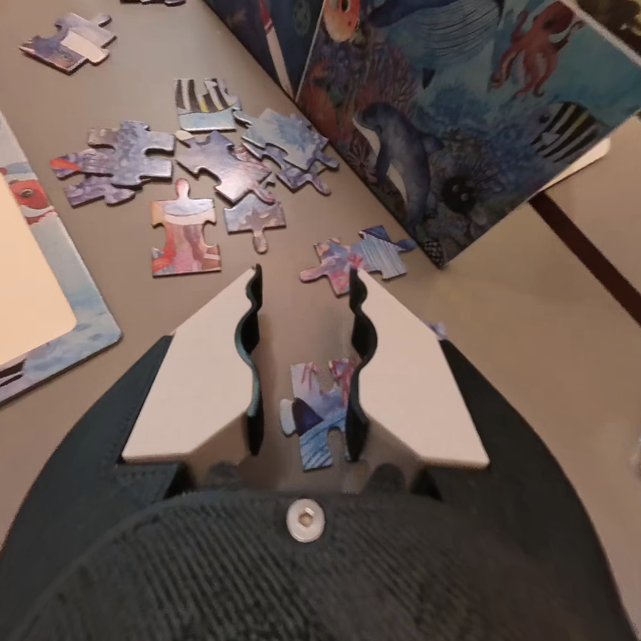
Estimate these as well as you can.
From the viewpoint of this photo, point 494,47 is 12.4 cm away.
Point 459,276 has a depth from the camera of 19.7 cm.
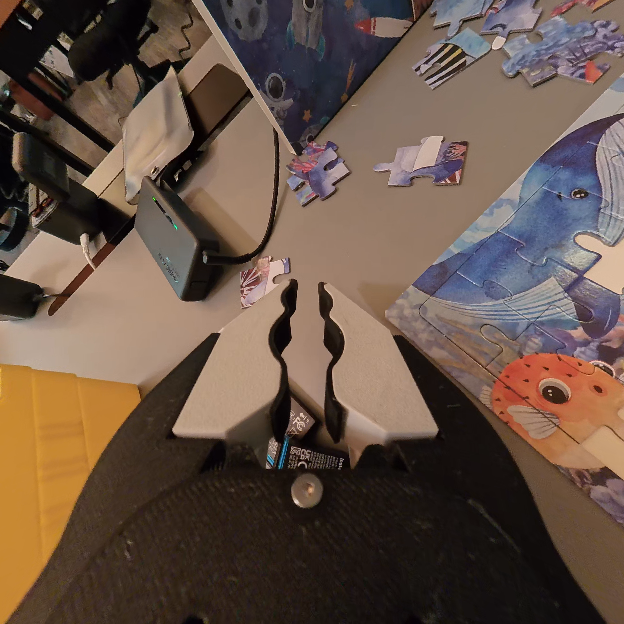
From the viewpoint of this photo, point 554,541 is 11.5 cm away.
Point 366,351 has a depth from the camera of 8.9 cm.
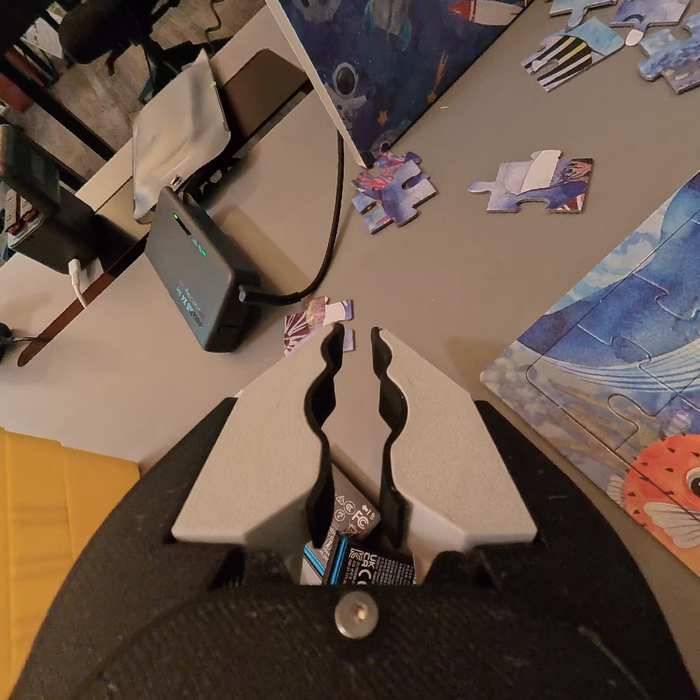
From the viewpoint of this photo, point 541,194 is 19.6 cm away.
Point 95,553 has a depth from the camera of 6.1 cm.
